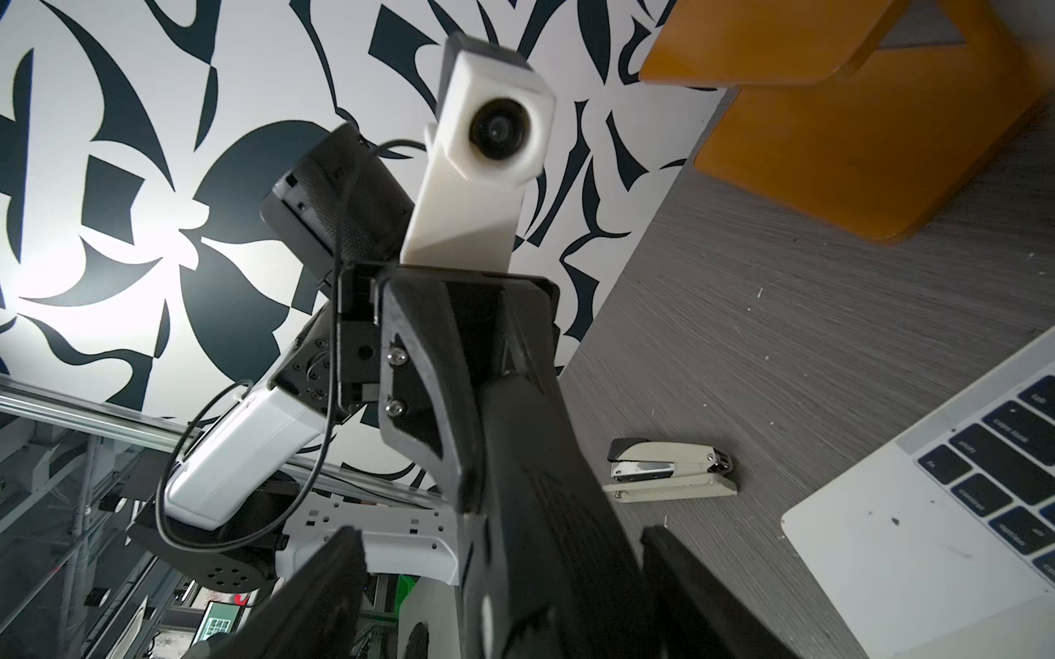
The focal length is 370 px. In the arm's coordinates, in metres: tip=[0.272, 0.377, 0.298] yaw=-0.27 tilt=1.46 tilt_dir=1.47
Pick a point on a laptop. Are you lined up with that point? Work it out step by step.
Laptop: at (925, 539)
Spot straight below the gripper: (510, 543)
Gap right in the picture ≈ 0.024 m
Gap up in the picture ≈ 0.060 m
Picture right, in the arm's axes = (cos(yaw), sin(yaw)) = (cos(-0.27), sin(-0.27)) = (0.964, -0.267)
Picture up, in the arm's axes = (-sin(yaw), cos(yaw)) = (0.267, 0.964)
Move = gap right × picture right + gap up × picture up = 0.024 × (0.964, -0.267) + 0.060 × (0.267, 0.964) = (0.039, 0.051) m
Goal = tip + move = (0.272, 0.377) + (0.039, 0.051) = (0.311, 0.428) m
Length of the move = √(0.039² + 0.051²) = 0.064 m
Lined up (within 0.02 m)? 0.064 ≥ 0.02, so no
